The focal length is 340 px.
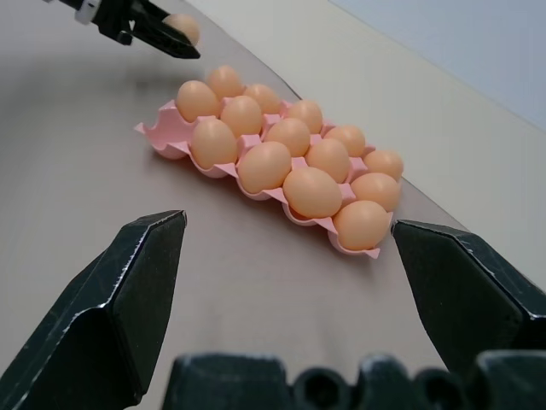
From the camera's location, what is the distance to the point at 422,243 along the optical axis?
0.087m

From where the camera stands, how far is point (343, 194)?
0.952ft

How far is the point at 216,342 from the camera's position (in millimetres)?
210

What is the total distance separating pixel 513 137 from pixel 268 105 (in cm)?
43.3

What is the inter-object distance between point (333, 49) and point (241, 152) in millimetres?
416

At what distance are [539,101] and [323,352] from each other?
60.4 centimetres

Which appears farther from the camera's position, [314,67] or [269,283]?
[314,67]

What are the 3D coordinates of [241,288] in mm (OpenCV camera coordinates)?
(-20, 59, 239)

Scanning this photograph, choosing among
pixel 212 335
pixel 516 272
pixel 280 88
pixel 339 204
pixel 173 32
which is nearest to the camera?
pixel 516 272

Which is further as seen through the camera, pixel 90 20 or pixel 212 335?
pixel 90 20

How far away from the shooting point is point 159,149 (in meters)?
0.293

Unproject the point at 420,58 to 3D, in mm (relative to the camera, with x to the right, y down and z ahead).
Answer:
(306, -295, 674)

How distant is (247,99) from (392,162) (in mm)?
152

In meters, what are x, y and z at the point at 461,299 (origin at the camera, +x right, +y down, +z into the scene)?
(0.041, 0.020, 0.071)

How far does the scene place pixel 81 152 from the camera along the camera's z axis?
0.961ft

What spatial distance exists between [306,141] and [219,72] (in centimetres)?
12.7

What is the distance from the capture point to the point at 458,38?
1.991ft

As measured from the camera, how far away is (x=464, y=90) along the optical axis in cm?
61.5

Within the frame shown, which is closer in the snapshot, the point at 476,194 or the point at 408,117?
the point at 476,194

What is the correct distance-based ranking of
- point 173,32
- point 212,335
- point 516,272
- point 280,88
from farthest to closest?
point 280,88 → point 173,32 → point 212,335 → point 516,272

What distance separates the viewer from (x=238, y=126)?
0.309m

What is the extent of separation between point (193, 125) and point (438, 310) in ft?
0.910

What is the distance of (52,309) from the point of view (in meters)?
0.057
